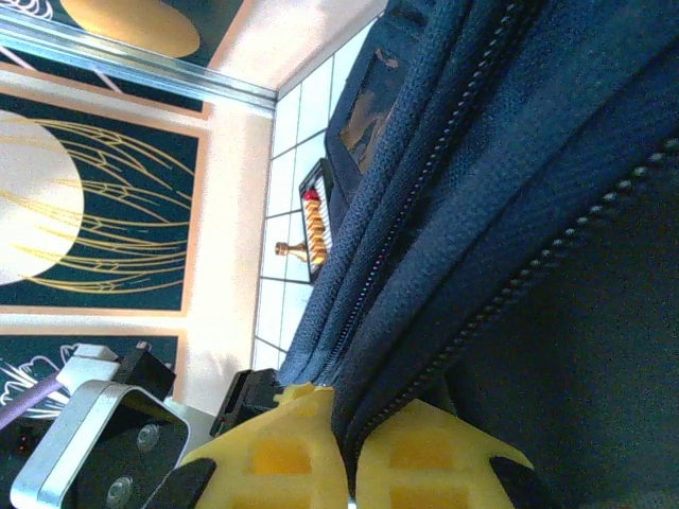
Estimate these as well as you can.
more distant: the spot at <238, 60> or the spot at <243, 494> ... The spot at <238, 60>
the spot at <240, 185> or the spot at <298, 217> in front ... The spot at <298, 217>
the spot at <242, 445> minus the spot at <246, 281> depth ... -70.9 centimetres
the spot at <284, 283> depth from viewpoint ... 61.4 centimetres
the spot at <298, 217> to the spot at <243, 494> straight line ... 54.0 centimetres
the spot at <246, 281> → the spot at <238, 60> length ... 37.6 centimetres
